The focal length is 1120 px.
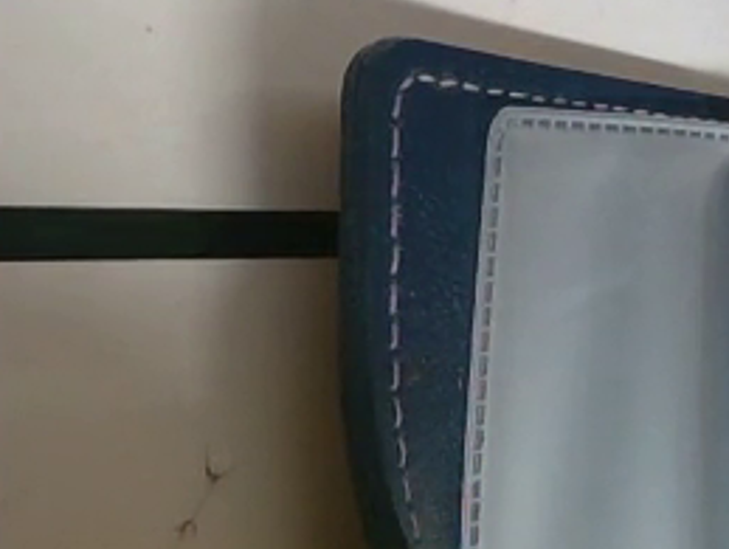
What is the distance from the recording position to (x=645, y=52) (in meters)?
0.122

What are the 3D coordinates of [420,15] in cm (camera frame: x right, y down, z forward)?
(0.5, -2.4, 10.4)

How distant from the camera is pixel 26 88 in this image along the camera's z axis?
8.2 cm

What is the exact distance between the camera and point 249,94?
3.66 inches

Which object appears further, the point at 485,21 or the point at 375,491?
the point at 485,21

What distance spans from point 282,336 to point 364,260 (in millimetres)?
13

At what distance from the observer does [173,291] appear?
88 millimetres

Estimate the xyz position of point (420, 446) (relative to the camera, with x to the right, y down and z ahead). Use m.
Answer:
(0.004, 0.013, 0.088)

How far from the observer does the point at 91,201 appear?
8.5 centimetres

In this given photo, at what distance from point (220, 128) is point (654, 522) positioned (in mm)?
52

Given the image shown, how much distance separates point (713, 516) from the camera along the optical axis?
10.3cm

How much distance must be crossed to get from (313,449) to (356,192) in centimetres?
2.3

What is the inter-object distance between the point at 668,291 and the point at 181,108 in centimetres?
4.7

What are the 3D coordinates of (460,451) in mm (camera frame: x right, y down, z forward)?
(8, 14, 90)

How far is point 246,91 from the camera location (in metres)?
0.093

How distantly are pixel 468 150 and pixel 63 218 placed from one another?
32 millimetres

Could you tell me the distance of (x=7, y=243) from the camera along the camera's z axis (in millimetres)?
81

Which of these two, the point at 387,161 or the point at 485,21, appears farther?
the point at 485,21

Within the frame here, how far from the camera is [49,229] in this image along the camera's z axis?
0.083 meters
